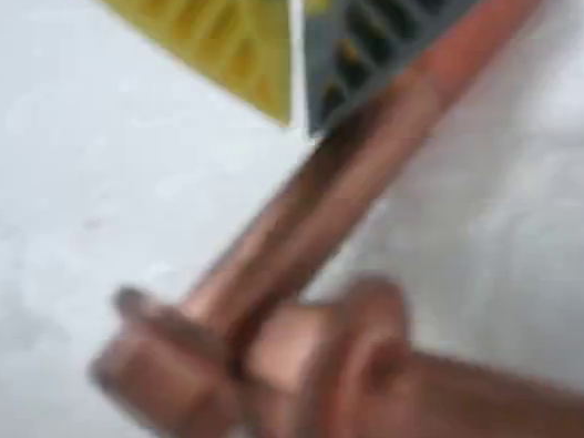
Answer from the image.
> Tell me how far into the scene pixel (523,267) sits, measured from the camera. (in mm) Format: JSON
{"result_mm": 175}
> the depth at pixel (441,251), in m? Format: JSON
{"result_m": 0.169}
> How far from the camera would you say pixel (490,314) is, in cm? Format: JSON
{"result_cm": 17.6}
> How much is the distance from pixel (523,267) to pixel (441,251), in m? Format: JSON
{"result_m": 0.031}
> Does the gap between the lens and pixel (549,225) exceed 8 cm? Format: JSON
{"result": true}
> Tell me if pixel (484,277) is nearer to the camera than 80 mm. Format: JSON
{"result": false}
